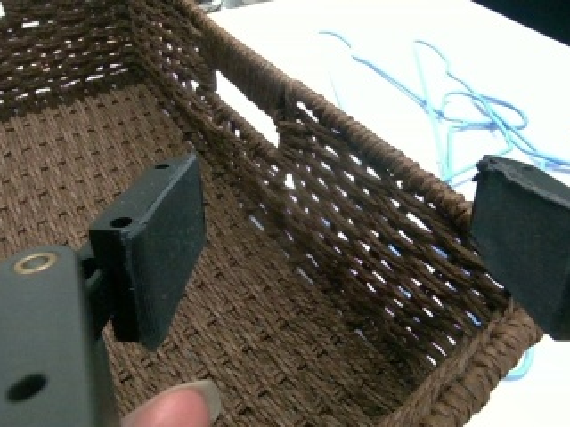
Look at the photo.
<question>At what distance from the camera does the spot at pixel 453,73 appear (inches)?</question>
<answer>Approximately 17.3 inches.</answer>
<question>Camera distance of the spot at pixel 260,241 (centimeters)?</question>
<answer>Approximately 26.0 centimeters.</answer>
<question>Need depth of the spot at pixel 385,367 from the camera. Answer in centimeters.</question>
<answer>Approximately 20.8 centimeters.</answer>
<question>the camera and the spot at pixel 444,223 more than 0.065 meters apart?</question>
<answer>Yes.</answer>
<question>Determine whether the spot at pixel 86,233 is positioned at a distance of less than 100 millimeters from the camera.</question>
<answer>No.</answer>
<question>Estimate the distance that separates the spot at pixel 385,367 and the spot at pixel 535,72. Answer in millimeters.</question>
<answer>Approximately 451 millimeters.</answer>
